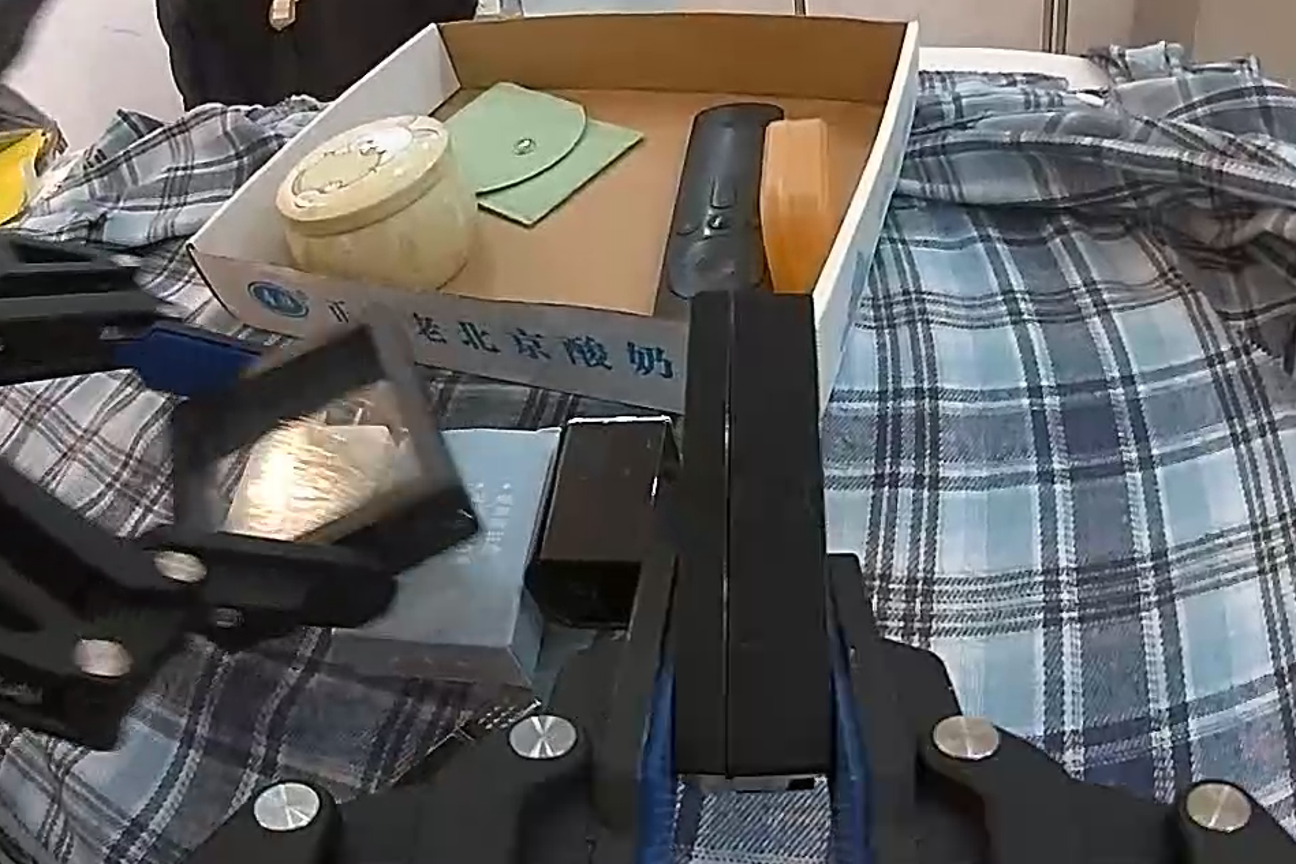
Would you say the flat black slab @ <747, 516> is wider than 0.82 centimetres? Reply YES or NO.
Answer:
YES
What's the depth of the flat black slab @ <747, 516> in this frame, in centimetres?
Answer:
10.9
